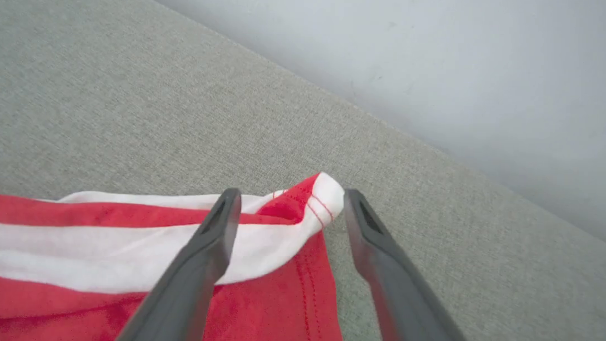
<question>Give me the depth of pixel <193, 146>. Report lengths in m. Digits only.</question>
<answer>0.149</answer>
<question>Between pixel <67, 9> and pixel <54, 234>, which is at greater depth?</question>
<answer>pixel <67, 9></answer>
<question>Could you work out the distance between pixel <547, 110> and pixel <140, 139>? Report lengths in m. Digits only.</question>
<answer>0.350</answer>
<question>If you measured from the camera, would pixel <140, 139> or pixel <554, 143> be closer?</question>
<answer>pixel <140, 139></answer>
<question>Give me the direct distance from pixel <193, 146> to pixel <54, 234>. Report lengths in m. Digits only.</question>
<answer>0.073</answer>
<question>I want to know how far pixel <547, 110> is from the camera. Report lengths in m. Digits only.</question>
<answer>0.268</answer>
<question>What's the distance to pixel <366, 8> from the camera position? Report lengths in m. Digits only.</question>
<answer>0.278</answer>
